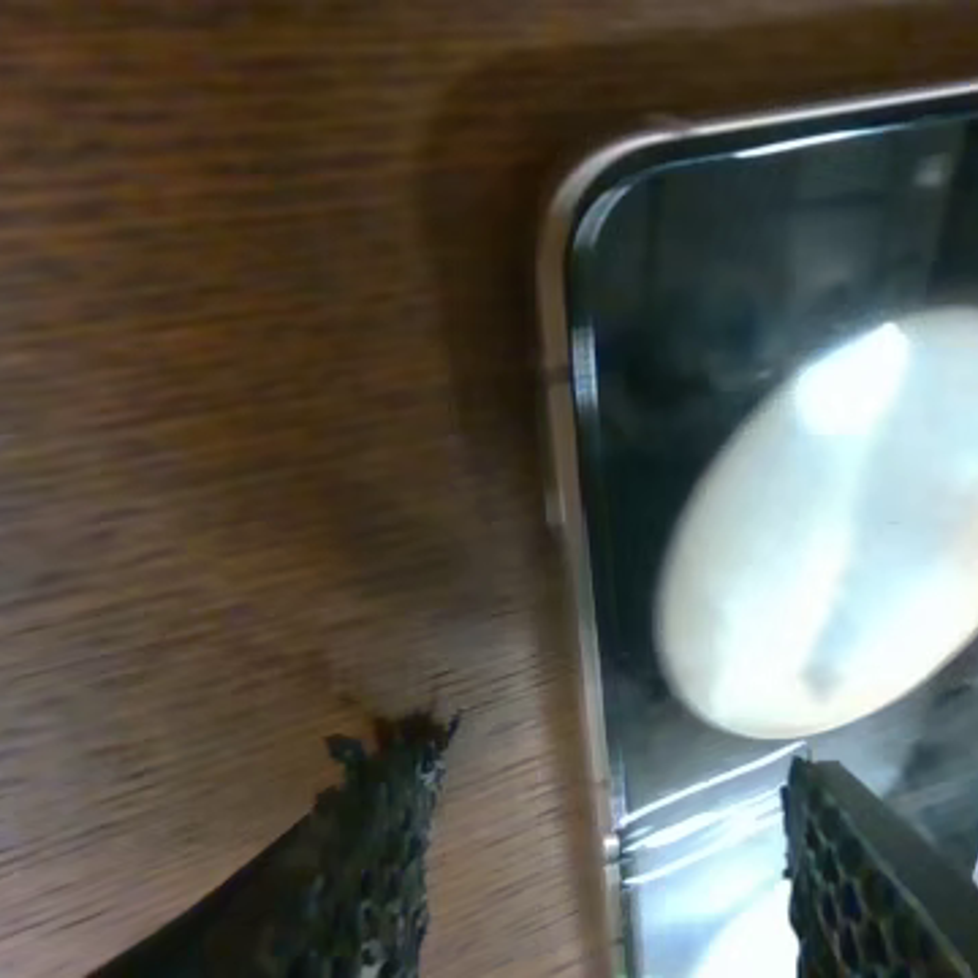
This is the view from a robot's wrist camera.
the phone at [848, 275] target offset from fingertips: right 2.0 centimeters, up 5.5 centimeters, forward 0.5 centimeters
